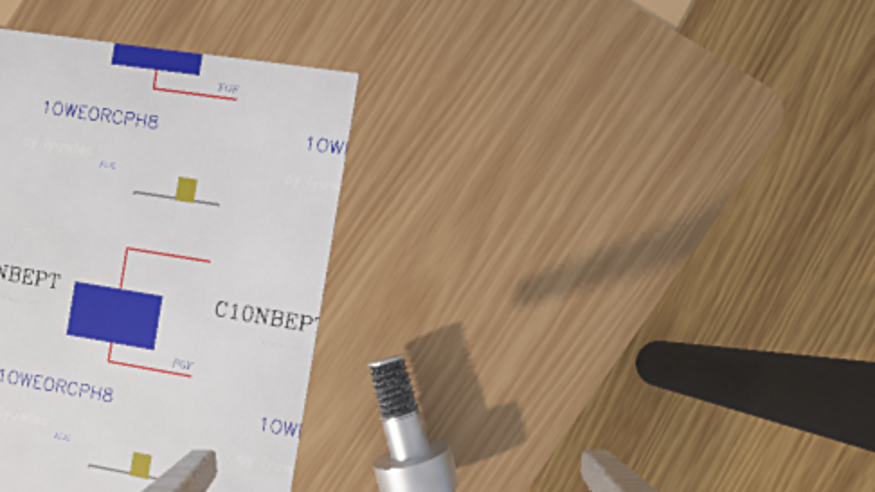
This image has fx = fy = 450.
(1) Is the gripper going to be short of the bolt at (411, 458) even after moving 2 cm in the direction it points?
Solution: yes
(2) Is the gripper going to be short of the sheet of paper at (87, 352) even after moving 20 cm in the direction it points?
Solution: no
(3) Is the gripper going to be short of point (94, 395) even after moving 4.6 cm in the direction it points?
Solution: yes
